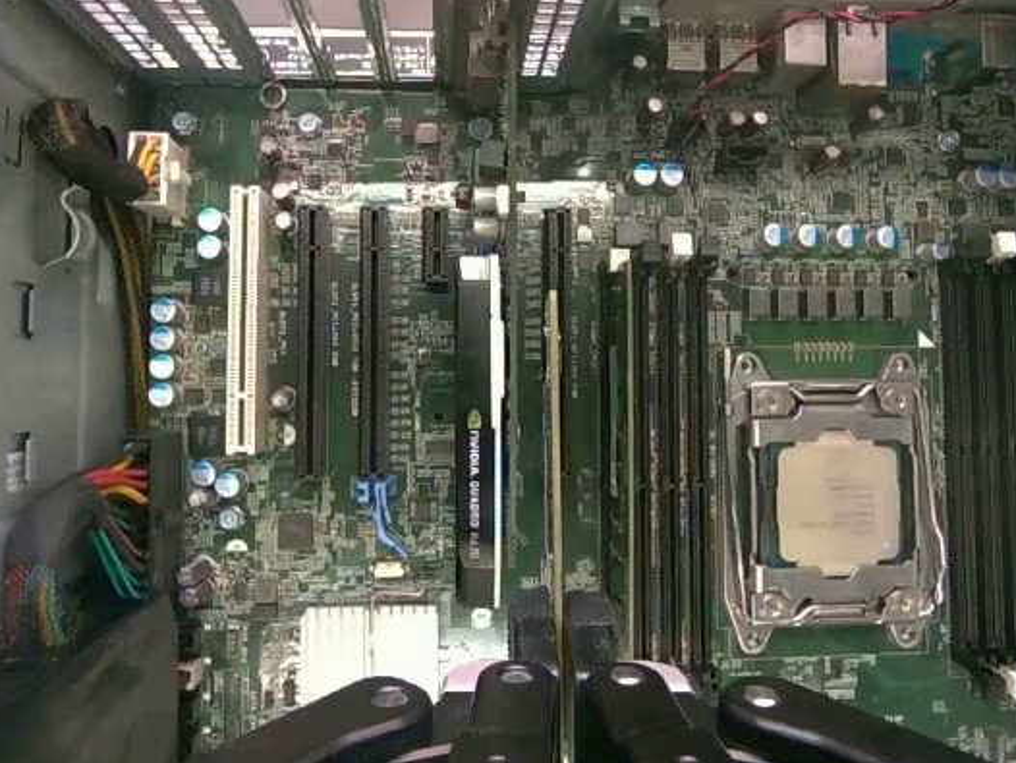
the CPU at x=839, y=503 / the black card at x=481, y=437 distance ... 141 mm
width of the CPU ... 44 mm
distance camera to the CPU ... 259 mm
